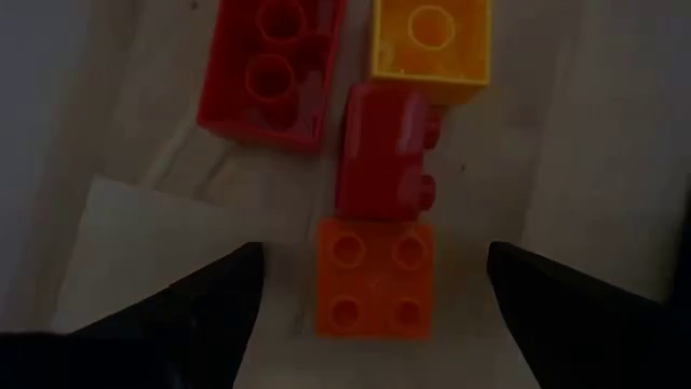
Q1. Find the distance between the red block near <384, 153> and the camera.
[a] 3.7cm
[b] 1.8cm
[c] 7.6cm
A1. [c] 7.6cm

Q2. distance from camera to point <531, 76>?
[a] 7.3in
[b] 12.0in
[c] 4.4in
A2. [c] 4.4in

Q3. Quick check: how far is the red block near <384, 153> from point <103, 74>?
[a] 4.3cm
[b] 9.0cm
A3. [b] 9.0cm

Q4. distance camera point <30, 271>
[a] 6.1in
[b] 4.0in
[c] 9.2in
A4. [b] 4.0in

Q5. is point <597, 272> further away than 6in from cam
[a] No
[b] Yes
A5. [a] No

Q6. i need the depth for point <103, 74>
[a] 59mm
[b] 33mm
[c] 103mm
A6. [c] 103mm

